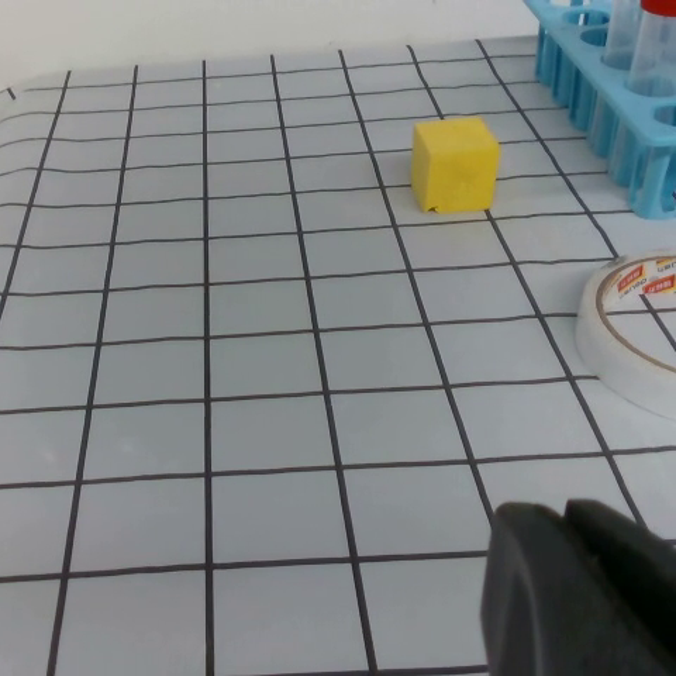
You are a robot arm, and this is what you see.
### Compute the depth of the yellow cube in camera coordinates. [meters] Roughly is fine.
0.45 m

### How far should the jaws open to grab the yellow cube? [meters] Roughly is fine.
0.04 m

